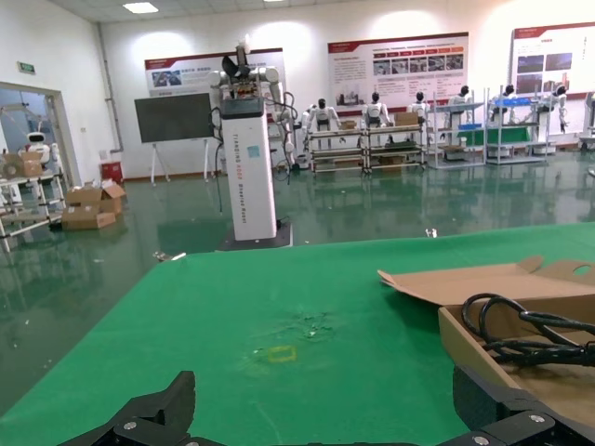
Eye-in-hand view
* **camera-to-box at 483,357 distance:** 0.4 meters
* **the spot at 375,50 distance from viewpoint:** 6.3 meters
* **closer one (the spot at 85,215, the spot at 561,396):** the spot at 561,396
* **true distance the box at 483,357 to the spot at 375,50:** 6.8 meters
* **farther from viewpoint the spot at 417,61 vs the spot at 216,426:** the spot at 417,61
* **range to the spot at 225,92:** 2.7 meters
* **measured distance the spot at 225,92 to the spot at 417,61:** 4.8 meters
